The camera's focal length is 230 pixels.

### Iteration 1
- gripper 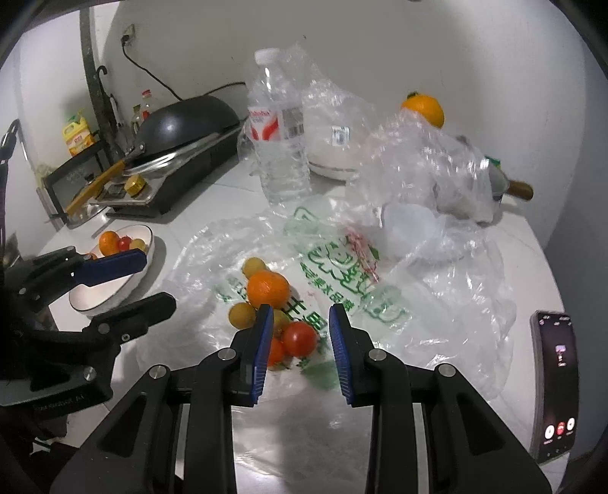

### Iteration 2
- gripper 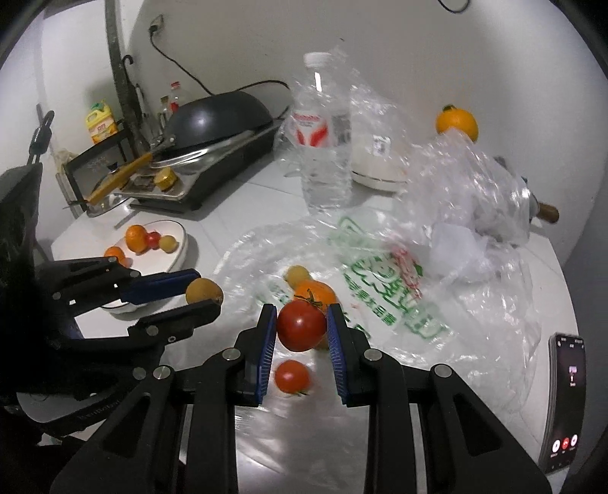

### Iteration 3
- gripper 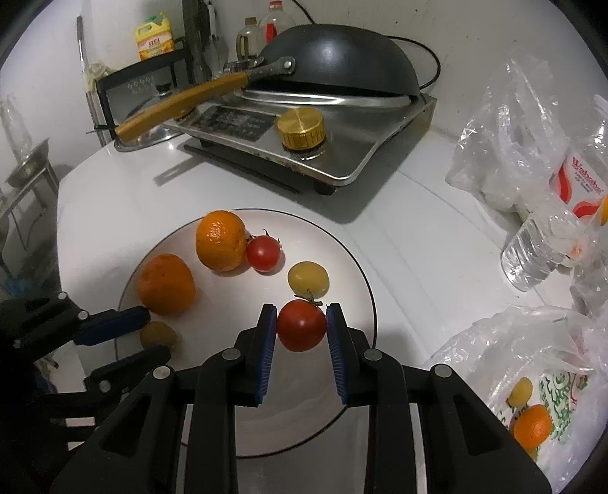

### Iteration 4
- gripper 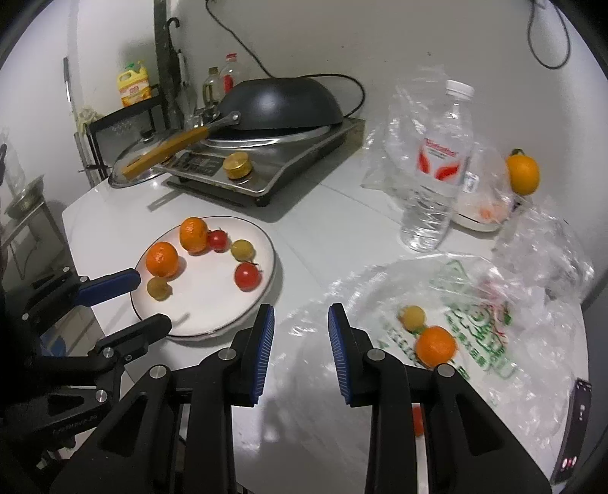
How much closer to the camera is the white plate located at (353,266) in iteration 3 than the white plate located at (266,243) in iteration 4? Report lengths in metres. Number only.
0.114
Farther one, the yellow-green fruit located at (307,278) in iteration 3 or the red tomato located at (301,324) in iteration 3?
yellow-green fruit
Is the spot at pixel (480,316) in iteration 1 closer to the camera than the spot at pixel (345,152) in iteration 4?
Yes
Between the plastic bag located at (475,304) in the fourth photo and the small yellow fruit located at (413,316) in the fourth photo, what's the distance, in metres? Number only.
0.095
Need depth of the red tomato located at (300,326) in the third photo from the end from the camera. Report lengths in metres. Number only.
0.111
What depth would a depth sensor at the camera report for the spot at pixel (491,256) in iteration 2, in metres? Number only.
0.171
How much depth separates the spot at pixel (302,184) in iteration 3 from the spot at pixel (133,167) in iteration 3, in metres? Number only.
0.059
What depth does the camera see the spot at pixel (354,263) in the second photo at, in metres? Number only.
0.251
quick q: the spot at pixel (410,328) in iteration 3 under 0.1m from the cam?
No
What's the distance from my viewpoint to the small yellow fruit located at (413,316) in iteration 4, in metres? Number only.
0.204
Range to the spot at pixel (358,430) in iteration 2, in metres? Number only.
0.132
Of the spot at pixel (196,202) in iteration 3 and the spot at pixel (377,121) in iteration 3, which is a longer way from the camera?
spot at pixel (196,202) in iteration 3
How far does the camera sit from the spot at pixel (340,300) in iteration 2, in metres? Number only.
0.227
